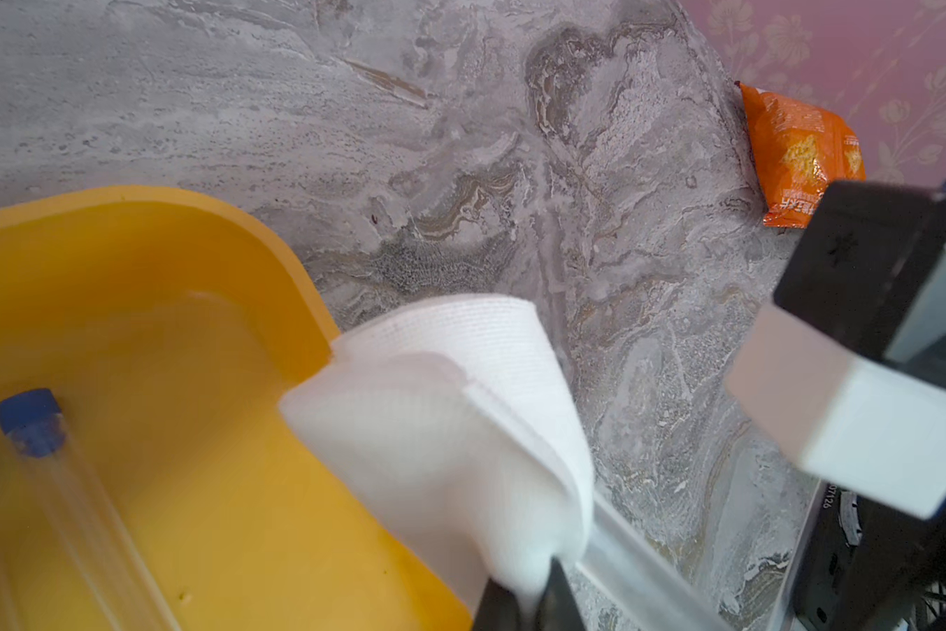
Input: Give me the fingertip distance to the yellow tray at (81, 209).
Options: 24 cm | 17 cm | 35 cm
Output: 17 cm
